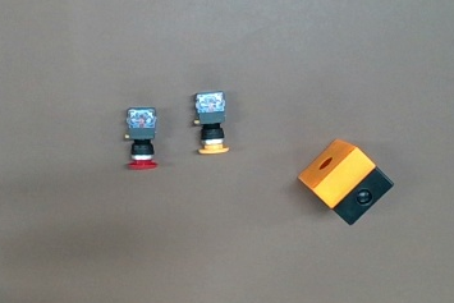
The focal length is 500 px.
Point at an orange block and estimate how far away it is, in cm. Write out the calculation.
Pixel: (343, 165)
Edges: (315, 193), (358, 150)
Span in the image = √((358 − 315)² + (193 − 150)²) = 61 px
Physical span ≈ 7.1 cm
Distance = focal length × physical span / span in the image = 500 × 7.1 / 61 = 58.2 cm
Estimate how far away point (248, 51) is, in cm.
63.1
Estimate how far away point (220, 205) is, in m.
0.66
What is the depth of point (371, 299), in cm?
67.3
